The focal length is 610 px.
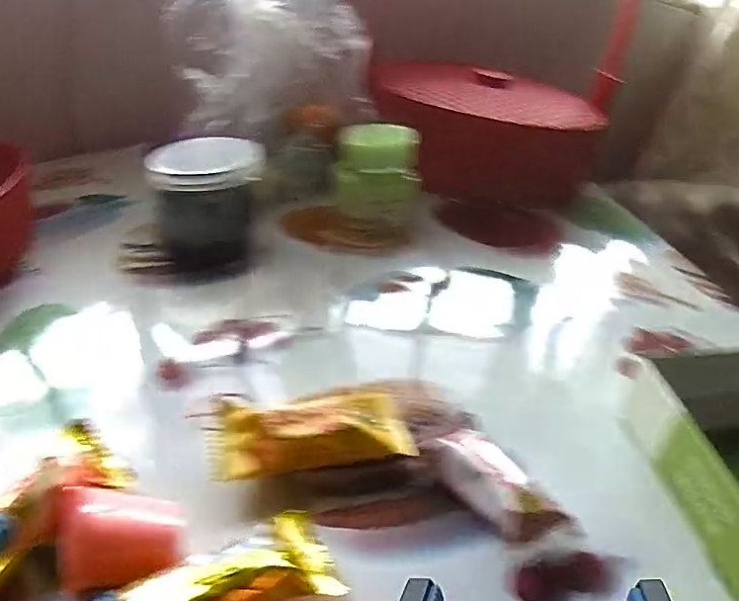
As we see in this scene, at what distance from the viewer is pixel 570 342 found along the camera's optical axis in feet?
1.084

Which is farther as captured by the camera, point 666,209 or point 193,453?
point 666,209

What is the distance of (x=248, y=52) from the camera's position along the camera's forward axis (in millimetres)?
414

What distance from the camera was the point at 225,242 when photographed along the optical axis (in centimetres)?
37.7

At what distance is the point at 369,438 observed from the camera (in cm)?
23.9

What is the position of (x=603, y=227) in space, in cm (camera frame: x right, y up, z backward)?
(18.8, 6.5, -47.5)

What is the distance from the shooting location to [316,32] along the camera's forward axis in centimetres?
44.2

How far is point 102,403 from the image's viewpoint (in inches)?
10.54

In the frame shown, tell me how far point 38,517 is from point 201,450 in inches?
3.08

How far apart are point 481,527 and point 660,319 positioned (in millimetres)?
217

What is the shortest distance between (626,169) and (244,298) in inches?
24.61

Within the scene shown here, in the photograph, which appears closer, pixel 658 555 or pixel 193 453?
pixel 658 555

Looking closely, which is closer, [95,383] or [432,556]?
[432,556]

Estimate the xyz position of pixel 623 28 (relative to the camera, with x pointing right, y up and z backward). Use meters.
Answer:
(0.216, 0.270, -0.501)

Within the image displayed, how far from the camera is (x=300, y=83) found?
44.9 centimetres

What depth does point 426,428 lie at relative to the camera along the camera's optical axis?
0.263 metres

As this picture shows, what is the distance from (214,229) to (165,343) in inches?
3.63
